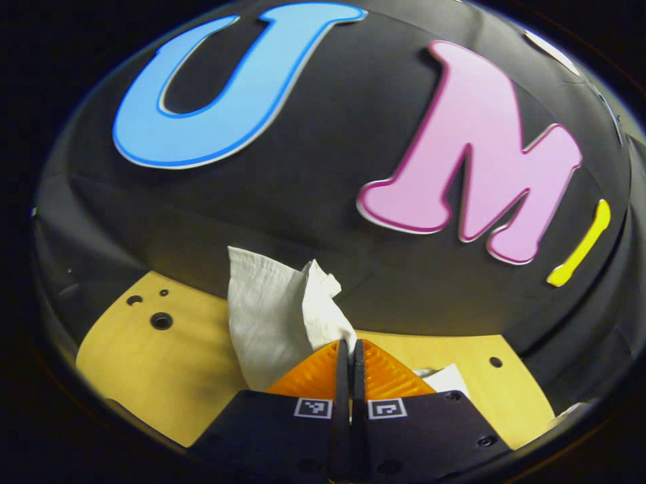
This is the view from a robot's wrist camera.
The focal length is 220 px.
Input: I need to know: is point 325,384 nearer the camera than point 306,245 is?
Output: yes
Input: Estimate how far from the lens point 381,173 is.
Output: 8.0 inches
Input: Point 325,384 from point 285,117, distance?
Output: 9.3 inches
